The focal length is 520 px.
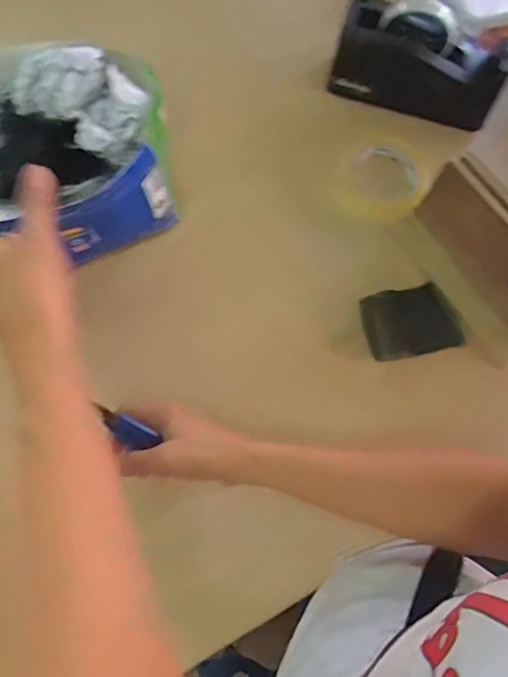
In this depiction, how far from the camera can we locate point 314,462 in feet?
1.394

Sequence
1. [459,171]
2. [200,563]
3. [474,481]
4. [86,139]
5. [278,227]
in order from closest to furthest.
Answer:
1. [474,481]
2. [86,139]
3. [459,171]
4. [200,563]
5. [278,227]

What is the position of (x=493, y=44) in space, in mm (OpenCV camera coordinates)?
(303, -372, 646)

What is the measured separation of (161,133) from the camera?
504 mm

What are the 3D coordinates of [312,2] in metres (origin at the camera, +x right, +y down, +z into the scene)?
(0.075, -0.429, 0.638)

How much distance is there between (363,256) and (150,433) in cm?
31.1

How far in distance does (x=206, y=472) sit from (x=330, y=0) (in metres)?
0.577

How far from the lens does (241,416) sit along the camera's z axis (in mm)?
736

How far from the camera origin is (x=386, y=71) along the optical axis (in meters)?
0.627

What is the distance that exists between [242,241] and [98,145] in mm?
239

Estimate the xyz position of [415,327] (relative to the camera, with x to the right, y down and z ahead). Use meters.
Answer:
(0.168, -0.012, 0.554)

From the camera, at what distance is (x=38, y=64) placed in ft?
1.506

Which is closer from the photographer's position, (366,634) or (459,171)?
(366,634)

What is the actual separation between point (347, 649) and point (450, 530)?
113 mm

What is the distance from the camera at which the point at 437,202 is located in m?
0.552

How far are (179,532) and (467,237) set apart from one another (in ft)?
1.412

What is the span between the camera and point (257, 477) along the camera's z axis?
42.9cm

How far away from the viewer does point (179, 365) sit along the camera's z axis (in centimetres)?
77.4

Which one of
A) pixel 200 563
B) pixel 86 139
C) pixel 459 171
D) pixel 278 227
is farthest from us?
pixel 278 227

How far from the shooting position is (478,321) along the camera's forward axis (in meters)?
0.574

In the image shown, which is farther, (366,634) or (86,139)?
(86,139)

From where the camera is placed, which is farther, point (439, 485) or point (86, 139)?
point (86, 139)

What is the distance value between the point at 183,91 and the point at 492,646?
0.853 m
